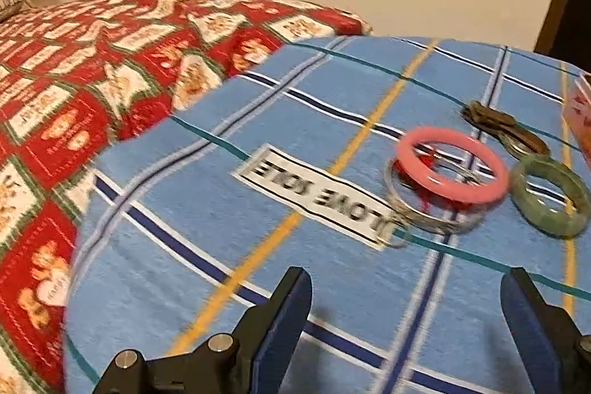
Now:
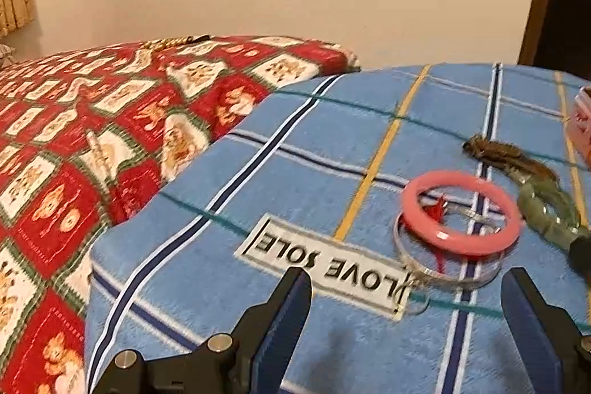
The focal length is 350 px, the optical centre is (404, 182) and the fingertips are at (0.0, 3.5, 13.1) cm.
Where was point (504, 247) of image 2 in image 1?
[490, 200]
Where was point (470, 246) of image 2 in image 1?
[456, 193]
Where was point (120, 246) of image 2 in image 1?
[124, 159]
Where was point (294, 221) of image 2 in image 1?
[293, 153]
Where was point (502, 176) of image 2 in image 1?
[496, 142]
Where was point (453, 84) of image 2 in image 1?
[460, 57]
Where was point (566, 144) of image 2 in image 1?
[561, 124]
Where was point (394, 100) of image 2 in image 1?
[401, 63]
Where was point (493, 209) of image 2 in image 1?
[483, 168]
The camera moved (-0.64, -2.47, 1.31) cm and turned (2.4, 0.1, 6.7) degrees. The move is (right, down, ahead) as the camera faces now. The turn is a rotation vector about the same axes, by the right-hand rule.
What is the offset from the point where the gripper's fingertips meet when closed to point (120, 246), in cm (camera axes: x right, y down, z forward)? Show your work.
Match in image 1: (124, 159)
Lens distortion: too large to triangulate
Depth by eye ≈ 14.6 cm
Right of the camera ≈ -16.0 cm
Down from the camera ≈ 3.6 cm
From the fingertips = (right, down, depth) − fingertips = (-16.0, 3.6, 14.6) − (0.0, 3.5, 13.1) = (-16.0, 0.1, 1.5) cm
If I closed now, would that point be between the fingertips? no
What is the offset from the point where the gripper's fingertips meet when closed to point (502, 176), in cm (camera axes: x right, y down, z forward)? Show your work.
Match in image 1: (496, 142)
Lens distortion: too large to triangulate
Depth by eye ≈ 26.0 cm
Right of the camera ≈ 7.5 cm
Down from the camera ≈ -0.4 cm
From the fingertips = (right, down, depth) − fingertips = (7.5, -0.4, 26.0) − (0.0, 3.5, 13.1) = (7.5, -3.9, 12.9) cm
If I closed now, would that point be between the fingertips? no
